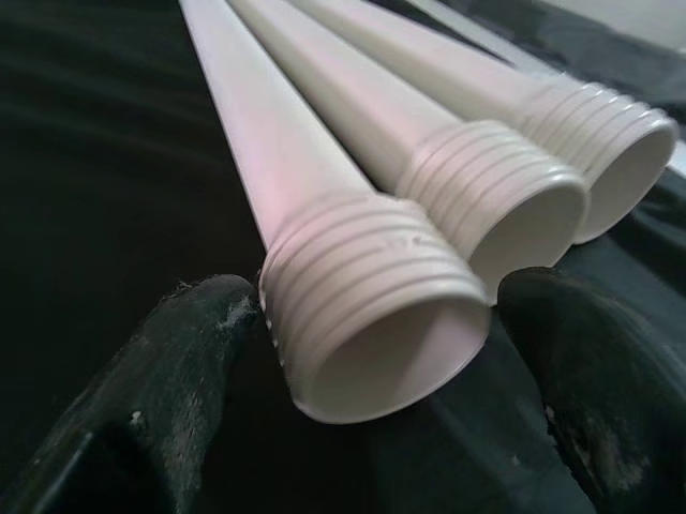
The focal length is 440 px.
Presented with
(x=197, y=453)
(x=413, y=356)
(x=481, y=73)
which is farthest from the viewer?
(x=481, y=73)

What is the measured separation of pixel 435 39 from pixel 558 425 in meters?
0.175

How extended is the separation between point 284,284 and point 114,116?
201 millimetres

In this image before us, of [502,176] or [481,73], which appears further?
[481,73]

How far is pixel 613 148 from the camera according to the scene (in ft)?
0.417

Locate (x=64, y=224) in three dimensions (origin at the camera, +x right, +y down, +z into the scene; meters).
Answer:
(-0.108, -0.011, 0.168)

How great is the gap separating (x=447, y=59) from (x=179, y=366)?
0.536 ft

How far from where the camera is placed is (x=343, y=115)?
0.521ft

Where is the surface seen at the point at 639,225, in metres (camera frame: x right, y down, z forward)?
(0.133, -0.012, 0.192)

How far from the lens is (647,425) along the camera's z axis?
0.057 m

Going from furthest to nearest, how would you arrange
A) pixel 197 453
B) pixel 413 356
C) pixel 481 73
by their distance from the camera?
pixel 481 73, pixel 413 356, pixel 197 453

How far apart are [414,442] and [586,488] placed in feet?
0.176

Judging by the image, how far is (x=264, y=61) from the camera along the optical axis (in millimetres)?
188

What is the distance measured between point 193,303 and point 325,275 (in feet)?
0.084

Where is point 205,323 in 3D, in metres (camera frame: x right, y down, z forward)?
(-0.023, 0.012, 0.071)

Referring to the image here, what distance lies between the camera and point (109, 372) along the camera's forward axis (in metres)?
0.060

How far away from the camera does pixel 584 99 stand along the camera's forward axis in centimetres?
13.7

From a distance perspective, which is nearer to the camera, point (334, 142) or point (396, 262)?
point (396, 262)

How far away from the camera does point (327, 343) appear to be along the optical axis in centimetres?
8.3

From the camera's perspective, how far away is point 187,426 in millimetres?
65

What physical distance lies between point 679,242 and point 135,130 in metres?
0.263

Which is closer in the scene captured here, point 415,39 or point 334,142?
point 334,142

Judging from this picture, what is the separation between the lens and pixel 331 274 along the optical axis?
0.283ft
